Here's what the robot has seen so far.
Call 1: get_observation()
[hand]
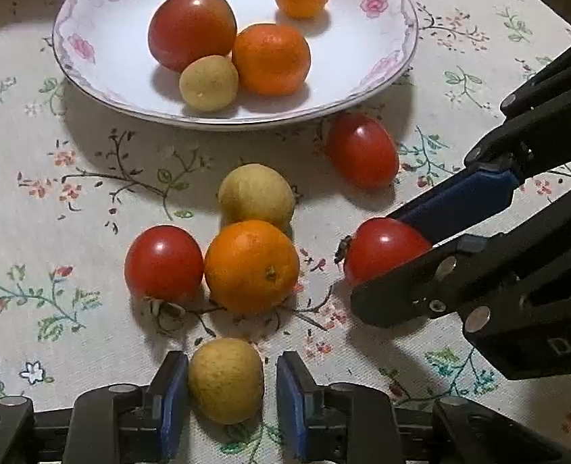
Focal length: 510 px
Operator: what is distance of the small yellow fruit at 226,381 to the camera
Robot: 142mm
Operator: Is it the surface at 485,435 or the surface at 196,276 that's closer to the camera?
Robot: the surface at 485,435
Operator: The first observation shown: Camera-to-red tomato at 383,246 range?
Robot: 162mm
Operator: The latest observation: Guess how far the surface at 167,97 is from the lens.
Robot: 225mm
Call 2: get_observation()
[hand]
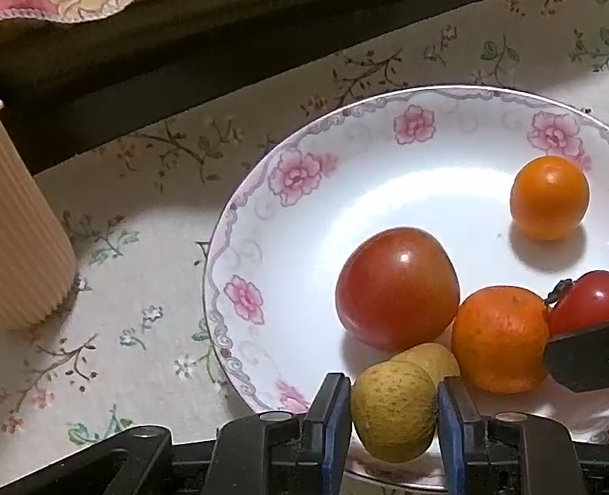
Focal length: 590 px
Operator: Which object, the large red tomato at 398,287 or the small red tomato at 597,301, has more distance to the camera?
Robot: the large red tomato
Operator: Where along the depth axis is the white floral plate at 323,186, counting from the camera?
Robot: 255mm
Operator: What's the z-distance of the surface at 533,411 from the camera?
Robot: 178mm
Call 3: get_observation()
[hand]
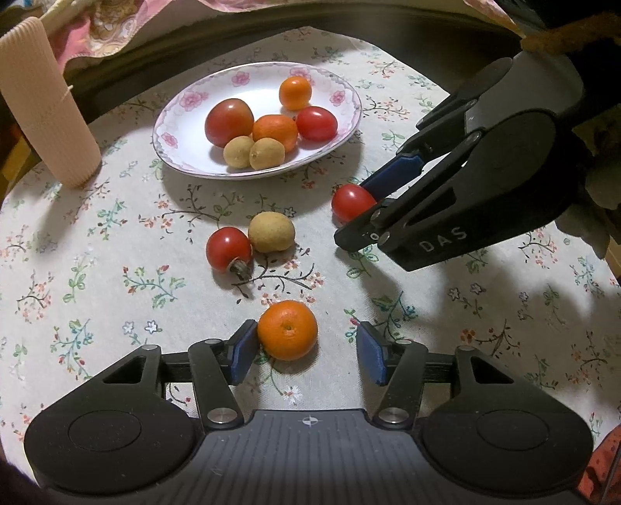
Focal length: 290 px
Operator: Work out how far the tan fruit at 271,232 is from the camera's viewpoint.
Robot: 172mm
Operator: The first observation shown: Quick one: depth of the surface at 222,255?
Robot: 162mm
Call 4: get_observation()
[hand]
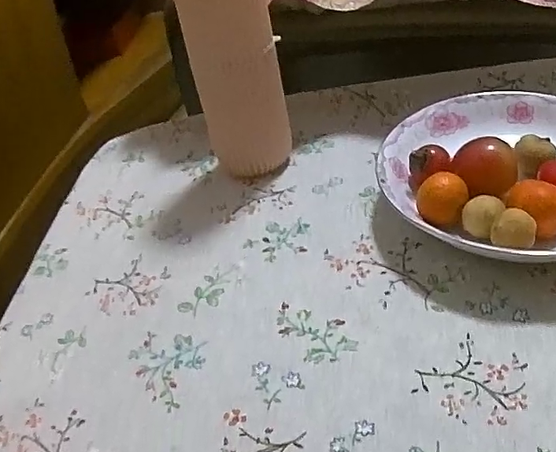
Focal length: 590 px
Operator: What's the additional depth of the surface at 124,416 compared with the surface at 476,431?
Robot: 45mm
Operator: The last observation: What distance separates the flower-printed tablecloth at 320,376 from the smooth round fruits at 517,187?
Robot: 151mm
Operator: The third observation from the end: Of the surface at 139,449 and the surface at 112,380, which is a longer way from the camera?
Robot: the surface at 112,380
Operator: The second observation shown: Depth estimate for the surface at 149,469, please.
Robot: 86mm
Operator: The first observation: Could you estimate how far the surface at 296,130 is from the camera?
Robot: 227mm
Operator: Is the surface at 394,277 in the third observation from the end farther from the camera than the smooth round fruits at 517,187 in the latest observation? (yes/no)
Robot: no
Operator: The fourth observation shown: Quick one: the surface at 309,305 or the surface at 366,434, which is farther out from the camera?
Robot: the surface at 309,305
